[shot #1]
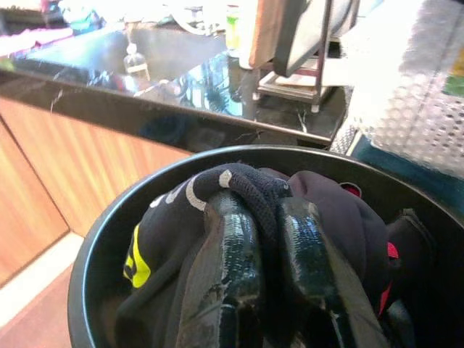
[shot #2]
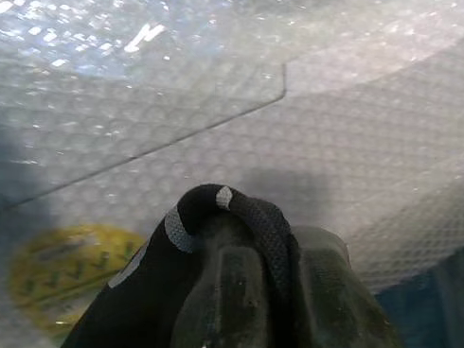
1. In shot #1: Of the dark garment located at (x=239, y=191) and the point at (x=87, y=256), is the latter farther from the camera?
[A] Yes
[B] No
[A]
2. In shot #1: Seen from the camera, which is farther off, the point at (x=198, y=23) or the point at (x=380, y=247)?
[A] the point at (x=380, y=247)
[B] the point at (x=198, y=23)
[B]
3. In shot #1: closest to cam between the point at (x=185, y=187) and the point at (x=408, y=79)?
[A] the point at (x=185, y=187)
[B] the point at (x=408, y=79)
[A]
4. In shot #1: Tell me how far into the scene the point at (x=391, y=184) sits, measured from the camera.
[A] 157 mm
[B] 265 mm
[B]
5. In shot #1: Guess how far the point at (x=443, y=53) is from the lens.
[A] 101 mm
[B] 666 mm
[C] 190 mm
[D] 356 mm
[C]
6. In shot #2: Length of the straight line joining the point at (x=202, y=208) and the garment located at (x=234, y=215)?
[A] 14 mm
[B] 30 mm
[A]
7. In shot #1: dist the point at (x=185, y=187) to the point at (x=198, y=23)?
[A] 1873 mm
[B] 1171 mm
[B]
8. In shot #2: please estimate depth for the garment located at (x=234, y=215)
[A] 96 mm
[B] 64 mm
[A]
